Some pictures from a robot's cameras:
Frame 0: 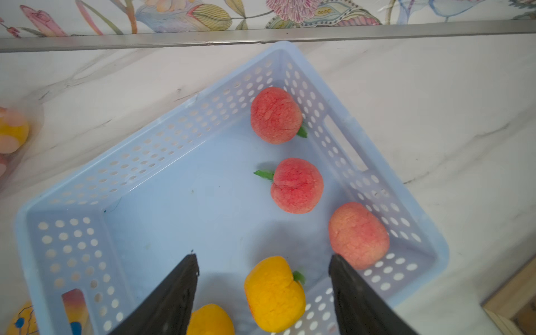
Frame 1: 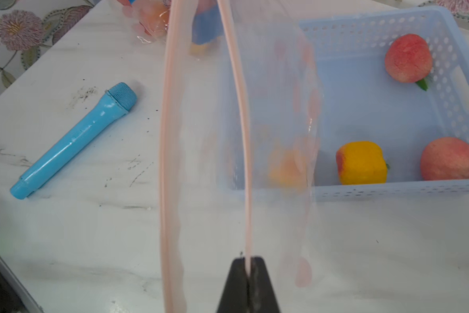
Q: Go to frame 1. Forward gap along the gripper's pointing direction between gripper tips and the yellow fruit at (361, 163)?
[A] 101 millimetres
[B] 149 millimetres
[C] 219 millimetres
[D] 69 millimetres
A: C
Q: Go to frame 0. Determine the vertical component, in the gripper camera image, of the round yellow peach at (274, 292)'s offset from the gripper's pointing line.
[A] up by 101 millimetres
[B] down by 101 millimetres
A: B
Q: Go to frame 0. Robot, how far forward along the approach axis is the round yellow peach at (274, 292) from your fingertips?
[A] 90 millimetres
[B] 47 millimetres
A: B
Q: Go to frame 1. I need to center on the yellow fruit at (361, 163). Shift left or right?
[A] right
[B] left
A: A
